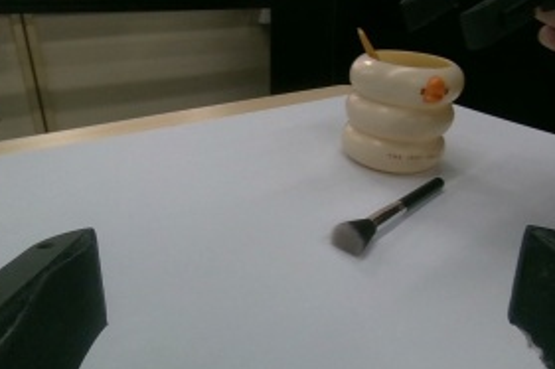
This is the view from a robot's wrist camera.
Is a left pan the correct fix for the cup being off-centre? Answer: no
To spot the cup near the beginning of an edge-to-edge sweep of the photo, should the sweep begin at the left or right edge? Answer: right
